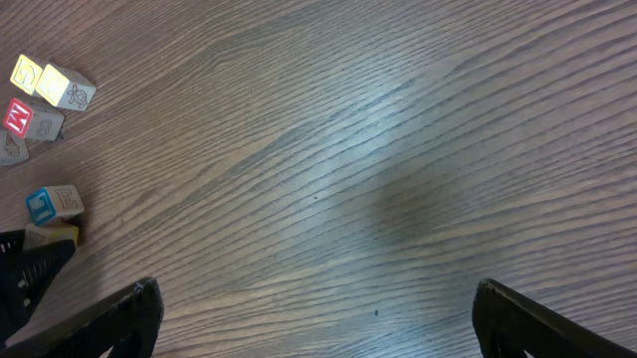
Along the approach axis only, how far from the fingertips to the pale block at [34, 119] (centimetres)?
~23.3 cm
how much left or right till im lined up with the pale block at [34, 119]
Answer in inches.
left: 10.9 in
